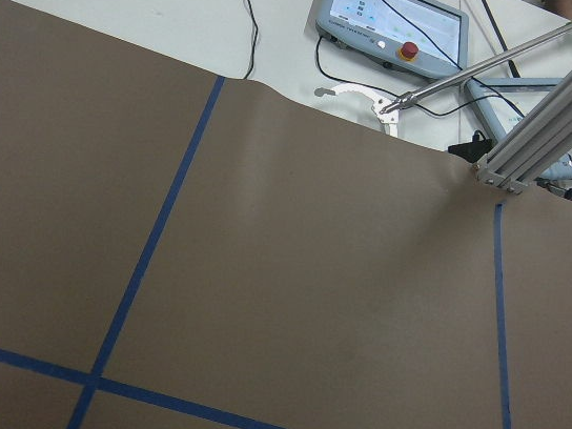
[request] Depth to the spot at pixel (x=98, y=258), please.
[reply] 473 mm
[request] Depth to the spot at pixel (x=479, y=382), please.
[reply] 512 mm
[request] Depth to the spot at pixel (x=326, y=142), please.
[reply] 625 mm
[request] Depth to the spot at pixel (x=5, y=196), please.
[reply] 480 mm
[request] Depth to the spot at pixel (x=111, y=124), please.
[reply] 555 mm
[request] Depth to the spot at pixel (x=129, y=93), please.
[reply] 584 mm
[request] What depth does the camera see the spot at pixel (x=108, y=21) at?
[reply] 779 mm
